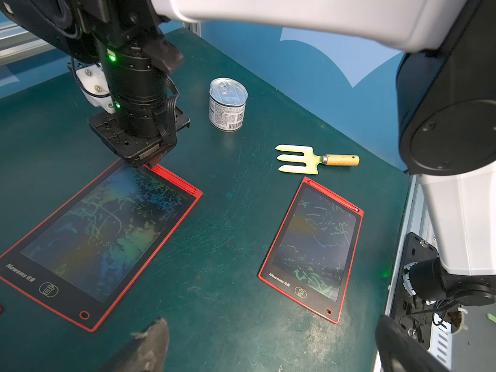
**Is the can seen at (x=227, y=104) small enough across to fit a 3 cm opening? Answer yes or no.**
no

**How far do you reckon the writing tablet seen at (x=100, y=235) is from the garden fork seen at (x=300, y=159) (cm)?**
Looks like 36.0 cm.

**Can you tell how far the writing tablet seen at (x=100, y=235) is from the camera (cm)?**
Around 28.6 cm.

